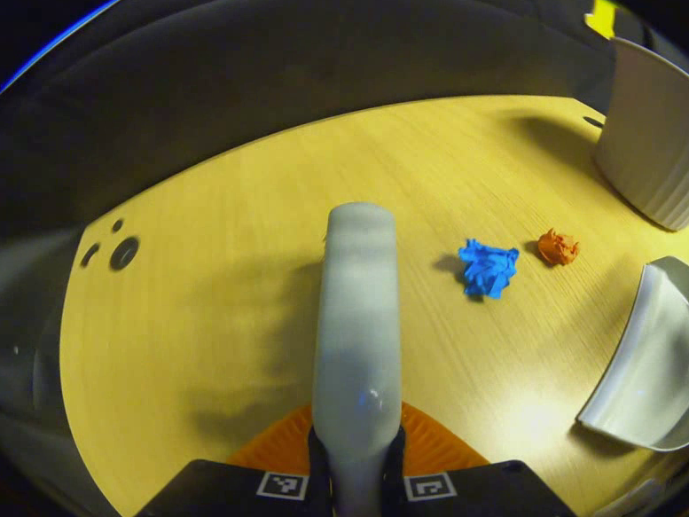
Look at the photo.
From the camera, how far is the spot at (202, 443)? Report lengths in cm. ~14.6 centimetres
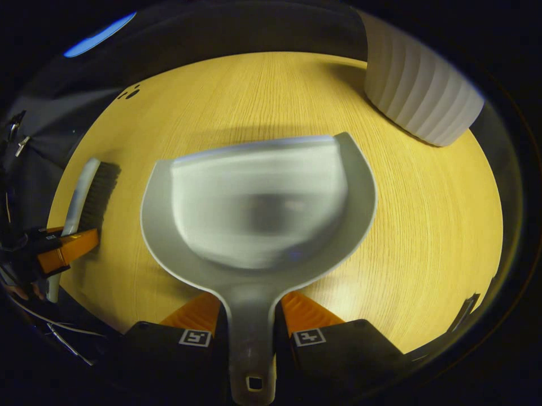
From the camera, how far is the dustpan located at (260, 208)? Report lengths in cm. ~17.0 centimetres
